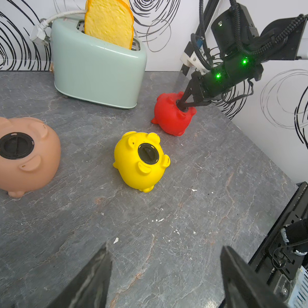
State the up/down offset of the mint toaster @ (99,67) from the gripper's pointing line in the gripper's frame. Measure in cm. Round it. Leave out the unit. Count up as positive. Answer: 8
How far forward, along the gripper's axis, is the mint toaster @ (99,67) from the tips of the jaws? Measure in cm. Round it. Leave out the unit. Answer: 41
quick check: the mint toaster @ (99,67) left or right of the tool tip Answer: left
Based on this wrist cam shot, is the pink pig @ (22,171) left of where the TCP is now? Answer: yes
